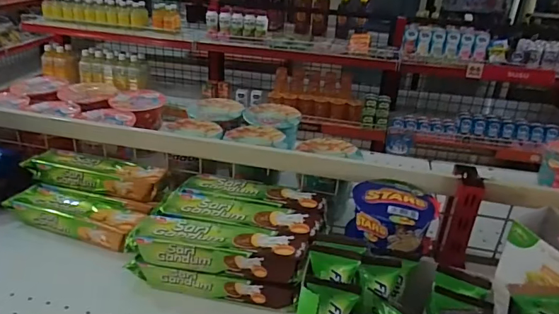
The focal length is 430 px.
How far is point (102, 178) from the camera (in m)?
0.667
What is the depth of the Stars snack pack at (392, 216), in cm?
57.2
